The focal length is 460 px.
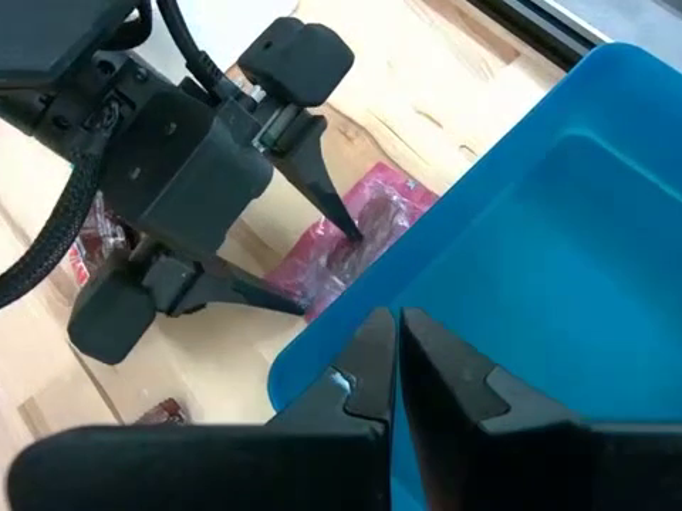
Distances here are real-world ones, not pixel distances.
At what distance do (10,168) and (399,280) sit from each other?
29.4 centimetres

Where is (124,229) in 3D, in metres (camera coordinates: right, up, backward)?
(-0.137, 0.017, -0.299)

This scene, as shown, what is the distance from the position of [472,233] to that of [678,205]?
0.406 feet

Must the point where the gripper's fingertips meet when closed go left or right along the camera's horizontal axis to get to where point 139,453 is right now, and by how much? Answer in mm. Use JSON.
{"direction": "left", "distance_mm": 31}

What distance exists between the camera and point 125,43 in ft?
0.62

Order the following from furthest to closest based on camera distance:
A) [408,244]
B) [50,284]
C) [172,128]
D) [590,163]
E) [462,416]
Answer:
1. [50,284]
2. [590,163]
3. [408,244]
4. [172,128]
5. [462,416]

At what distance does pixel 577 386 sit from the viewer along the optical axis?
245 millimetres

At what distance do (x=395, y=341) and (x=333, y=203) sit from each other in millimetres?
177

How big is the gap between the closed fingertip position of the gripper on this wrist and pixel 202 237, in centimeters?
9.5

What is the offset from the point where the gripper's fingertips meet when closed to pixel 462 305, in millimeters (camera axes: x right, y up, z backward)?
(55, -11, -158)

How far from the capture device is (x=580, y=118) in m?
0.28

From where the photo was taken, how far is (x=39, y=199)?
330mm

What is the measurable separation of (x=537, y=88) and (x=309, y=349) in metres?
0.23

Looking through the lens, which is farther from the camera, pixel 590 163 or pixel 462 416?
pixel 590 163

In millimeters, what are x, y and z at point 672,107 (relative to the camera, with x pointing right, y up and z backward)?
(173, 77, -231)

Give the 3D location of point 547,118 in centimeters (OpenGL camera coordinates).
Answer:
(11.5, 7.6, -25.0)

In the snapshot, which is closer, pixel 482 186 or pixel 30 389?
pixel 482 186

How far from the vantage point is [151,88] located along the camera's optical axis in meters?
0.19

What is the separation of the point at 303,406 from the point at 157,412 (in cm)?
23.9

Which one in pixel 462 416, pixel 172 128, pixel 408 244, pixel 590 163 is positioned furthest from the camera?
pixel 590 163

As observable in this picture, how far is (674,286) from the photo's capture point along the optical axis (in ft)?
0.83

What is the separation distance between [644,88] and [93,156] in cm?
26.5

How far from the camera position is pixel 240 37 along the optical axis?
1.071ft

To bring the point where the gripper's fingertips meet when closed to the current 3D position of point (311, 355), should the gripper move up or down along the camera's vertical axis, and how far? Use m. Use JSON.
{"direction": "down", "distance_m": 0.030}

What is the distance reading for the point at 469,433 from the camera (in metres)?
0.06

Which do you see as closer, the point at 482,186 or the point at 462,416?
the point at 462,416

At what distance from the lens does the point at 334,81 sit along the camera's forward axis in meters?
0.22
